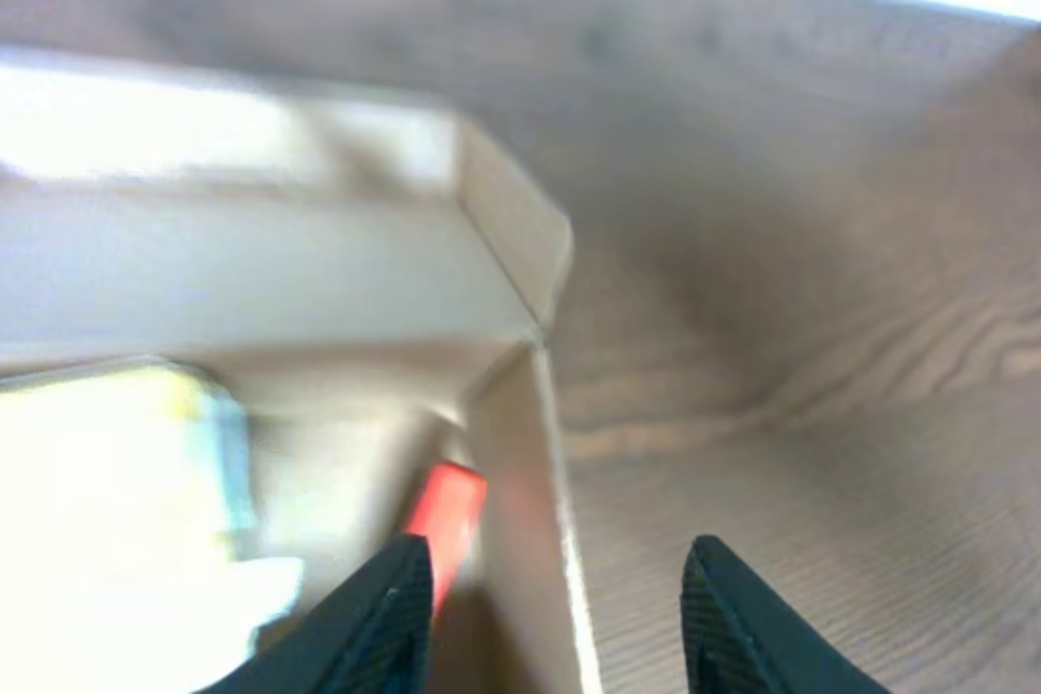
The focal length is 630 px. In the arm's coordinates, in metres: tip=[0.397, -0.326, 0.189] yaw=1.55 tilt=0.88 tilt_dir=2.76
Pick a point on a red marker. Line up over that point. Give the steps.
Red marker: pixel (453, 498)
Going straight down, the gripper lands at: (371, 571)
Error right in the image ≈ 0.020 m
Error up in the image ≈ 0.026 m
Image right, in the arm's axes = (cos(yaw), sin(yaw)) = (cos(1.55), sin(1.55)) = (0.021, 1.000)
Image up, in the arm's axes = (-sin(yaw), cos(yaw)) = (-1.000, 0.021)
Move = error right · image right + error up · image up = 0.020 · (0.021, 1.000) + 0.026 · (-1.000, 0.021) = (-0.026, 0.021) m
New position = tip + move = (0.397, -0.326) + (-0.026, 0.021) = (0.371, -0.305) m
Length of the move = √((-0.026)² + 0.021²) = 0.033 m
Lined up before moving (within 0.02 m)? 0.033 ≥ 0.02, so no
